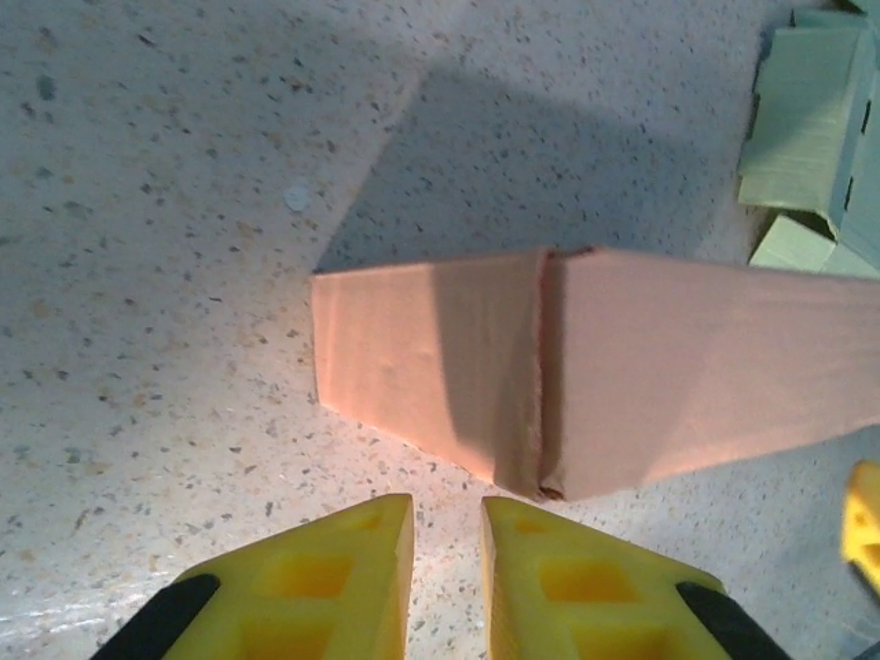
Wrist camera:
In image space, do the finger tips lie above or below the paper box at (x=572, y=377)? In the shot, the finger tips are below the paper box at (x=572, y=377).
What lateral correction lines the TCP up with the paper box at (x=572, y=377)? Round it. 0.02 m right to line up with the paper box at (x=572, y=377).
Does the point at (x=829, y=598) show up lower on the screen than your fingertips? Yes.
